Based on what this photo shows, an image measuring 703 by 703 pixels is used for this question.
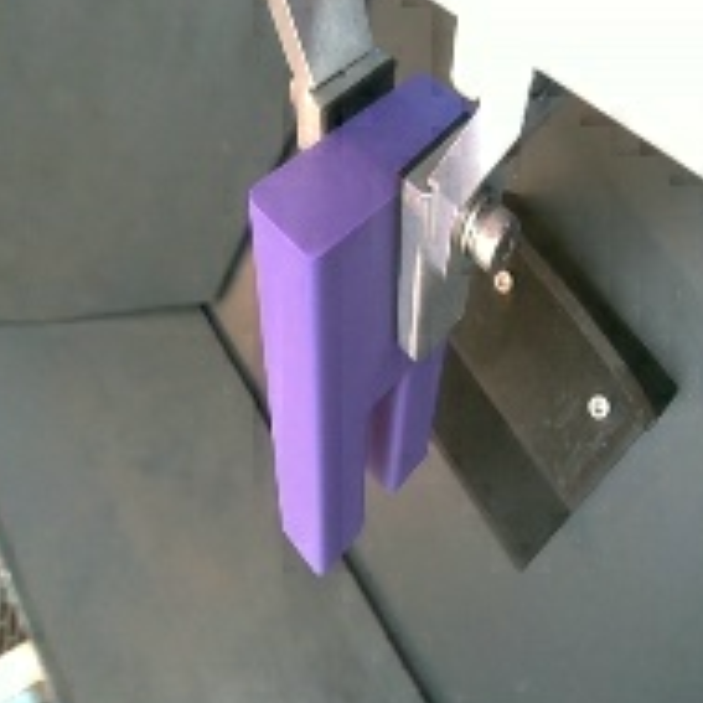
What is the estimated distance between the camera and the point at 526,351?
33.7cm

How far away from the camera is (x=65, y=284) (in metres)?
0.48

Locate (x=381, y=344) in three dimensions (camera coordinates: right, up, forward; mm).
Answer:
(7, 1, 139)

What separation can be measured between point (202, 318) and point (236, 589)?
0.578 ft

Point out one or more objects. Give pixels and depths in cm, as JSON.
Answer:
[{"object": "purple block", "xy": [351, 351], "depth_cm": 13.1}]

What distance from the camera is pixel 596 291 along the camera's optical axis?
318 mm

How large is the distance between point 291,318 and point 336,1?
5.1cm

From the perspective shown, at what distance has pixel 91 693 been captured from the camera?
1.296ft

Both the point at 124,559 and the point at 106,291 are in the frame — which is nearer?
the point at 124,559

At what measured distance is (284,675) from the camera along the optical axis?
0.40 metres

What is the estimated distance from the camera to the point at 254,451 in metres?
0.46

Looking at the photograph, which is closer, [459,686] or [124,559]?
[459,686]

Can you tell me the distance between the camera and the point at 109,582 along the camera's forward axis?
0.42m

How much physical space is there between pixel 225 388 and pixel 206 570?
11.1 centimetres

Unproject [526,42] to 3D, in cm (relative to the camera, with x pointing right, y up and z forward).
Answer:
(2.3, 3.0, 7.7)

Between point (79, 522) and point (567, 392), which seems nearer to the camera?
point (567, 392)

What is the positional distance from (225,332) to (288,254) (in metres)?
0.39

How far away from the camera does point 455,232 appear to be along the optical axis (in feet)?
0.36
